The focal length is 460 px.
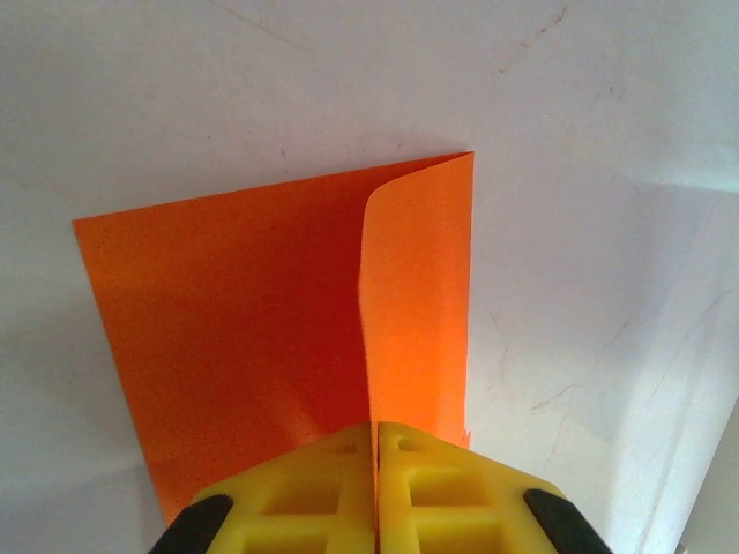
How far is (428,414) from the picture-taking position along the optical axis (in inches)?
5.65

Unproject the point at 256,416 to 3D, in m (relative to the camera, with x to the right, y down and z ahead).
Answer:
(-0.026, 0.032, 0.104)

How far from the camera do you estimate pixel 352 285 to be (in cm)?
11.1

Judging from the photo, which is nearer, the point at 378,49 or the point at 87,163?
the point at 87,163

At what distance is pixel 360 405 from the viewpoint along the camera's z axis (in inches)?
4.84

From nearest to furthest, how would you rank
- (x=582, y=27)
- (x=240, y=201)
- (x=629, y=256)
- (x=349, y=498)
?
(x=349, y=498) → (x=240, y=201) → (x=582, y=27) → (x=629, y=256)

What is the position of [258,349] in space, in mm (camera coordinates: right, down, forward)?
(-25, 16, 100)

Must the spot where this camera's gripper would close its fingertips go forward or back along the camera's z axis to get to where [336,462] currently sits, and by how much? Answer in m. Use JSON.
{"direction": "back", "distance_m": 0.020}

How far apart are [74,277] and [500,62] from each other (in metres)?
0.12

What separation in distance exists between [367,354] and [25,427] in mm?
72

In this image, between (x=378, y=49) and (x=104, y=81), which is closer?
(x=104, y=81)

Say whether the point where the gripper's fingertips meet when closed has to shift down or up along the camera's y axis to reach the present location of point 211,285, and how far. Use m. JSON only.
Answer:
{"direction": "up", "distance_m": 0.033}

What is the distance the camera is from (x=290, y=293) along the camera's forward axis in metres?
0.10

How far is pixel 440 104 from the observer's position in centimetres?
11.5

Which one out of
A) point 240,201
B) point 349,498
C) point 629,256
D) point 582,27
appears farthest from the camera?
point 629,256

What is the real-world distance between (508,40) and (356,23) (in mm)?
52

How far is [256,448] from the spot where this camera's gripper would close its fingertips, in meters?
0.03

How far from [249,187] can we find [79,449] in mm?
59

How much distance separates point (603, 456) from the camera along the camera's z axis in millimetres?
274

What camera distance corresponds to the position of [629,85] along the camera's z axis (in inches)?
6.77

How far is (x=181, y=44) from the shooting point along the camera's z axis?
0.08 m

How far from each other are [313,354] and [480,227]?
0.07 meters

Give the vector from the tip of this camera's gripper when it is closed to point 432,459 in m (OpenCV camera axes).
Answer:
(0.008, -0.005, -0.020)

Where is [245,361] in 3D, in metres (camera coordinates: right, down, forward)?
(-0.027, 0.019, 0.098)

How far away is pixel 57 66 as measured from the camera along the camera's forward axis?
2.63 inches

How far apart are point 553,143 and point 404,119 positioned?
6.8cm

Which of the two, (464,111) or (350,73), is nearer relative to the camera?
(350,73)
